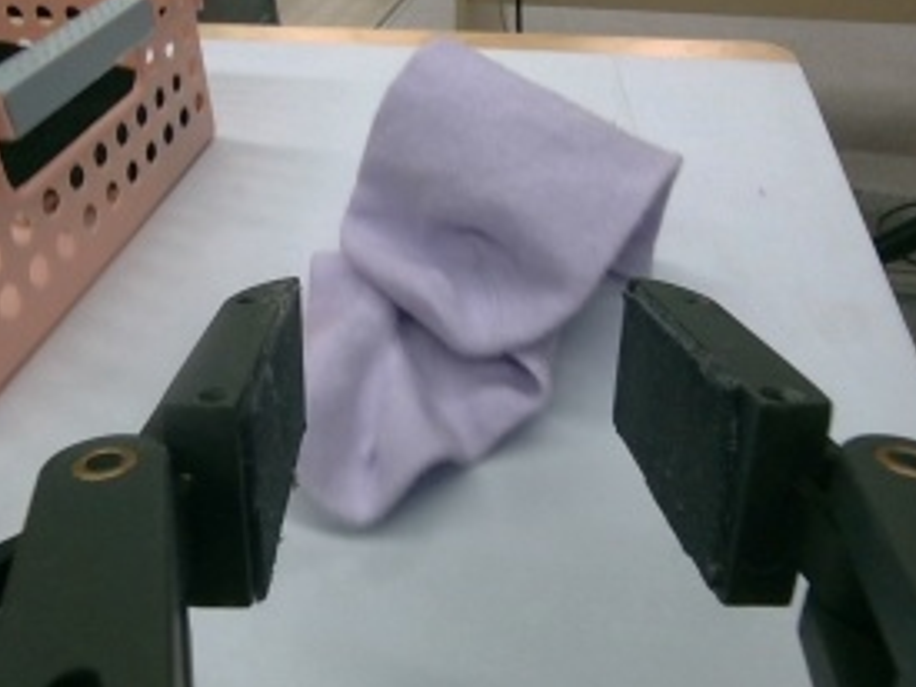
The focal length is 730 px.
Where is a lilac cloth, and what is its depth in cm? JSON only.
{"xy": [467, 275], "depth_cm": 20.4}
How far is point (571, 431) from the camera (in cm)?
19.3
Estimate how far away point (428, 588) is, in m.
0.162
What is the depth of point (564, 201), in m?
0.192
